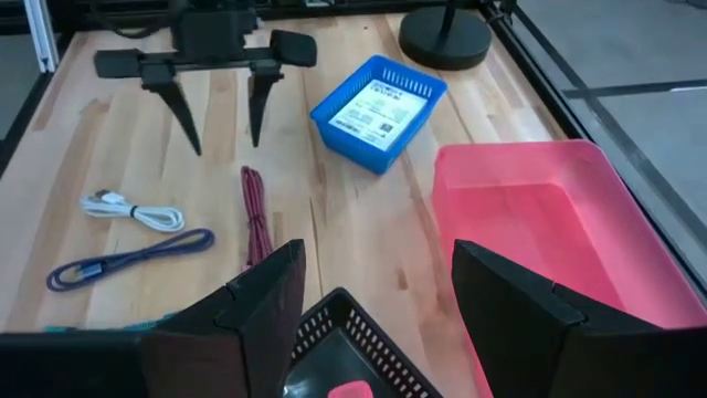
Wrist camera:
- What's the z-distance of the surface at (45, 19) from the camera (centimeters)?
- 54.3 centimetres
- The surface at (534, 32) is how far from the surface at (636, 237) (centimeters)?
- 237.4 centimetres
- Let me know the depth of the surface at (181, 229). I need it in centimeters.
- 39.4 centimetres
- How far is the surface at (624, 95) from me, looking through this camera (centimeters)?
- 193.2 centimetres
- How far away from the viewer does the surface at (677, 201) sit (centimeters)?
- 151.6 centimetres
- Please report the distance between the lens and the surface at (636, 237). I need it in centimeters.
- 34.8 centimetres
